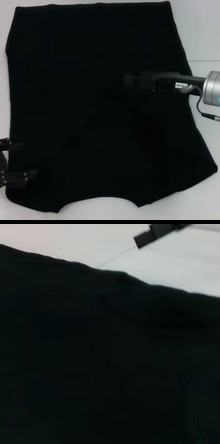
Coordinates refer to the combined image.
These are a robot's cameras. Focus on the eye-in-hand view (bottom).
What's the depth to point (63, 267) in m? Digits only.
0.628
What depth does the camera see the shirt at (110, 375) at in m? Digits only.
0.343
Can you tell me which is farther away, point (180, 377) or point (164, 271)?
point (164, 271)
